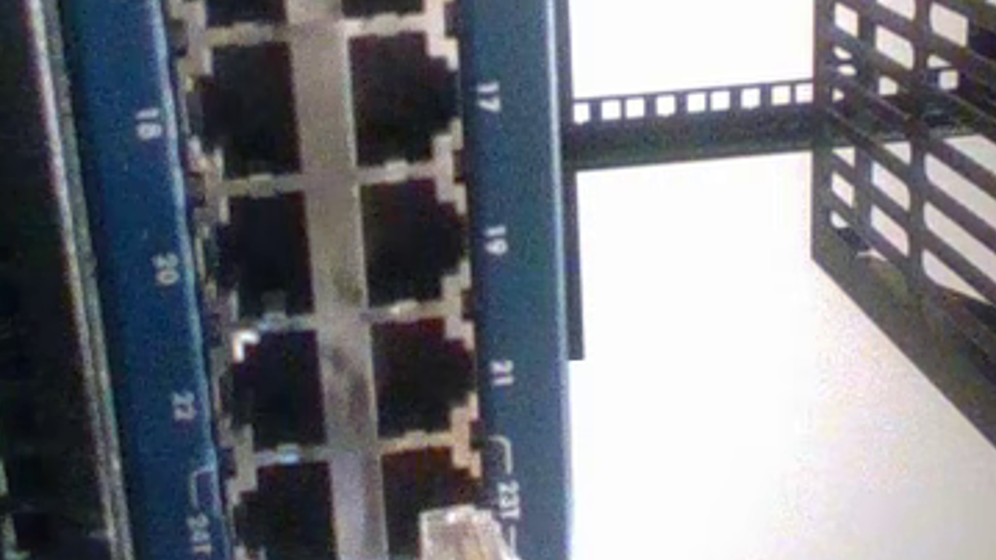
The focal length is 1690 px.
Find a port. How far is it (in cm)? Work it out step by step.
Location: (414, 245)
Opposite edges: (410, 181), (418, 297)
Span in the image = √((418 - 410)² + (297 - 181)²) = 116 px
True span ≈ 1.2 cm
Depth = focal length × true span / span in the image = 1690 × 1.2 / 116 = 17.5 cm
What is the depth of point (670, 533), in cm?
435.0
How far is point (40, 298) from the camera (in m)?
0.150
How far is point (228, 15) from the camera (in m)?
0.156
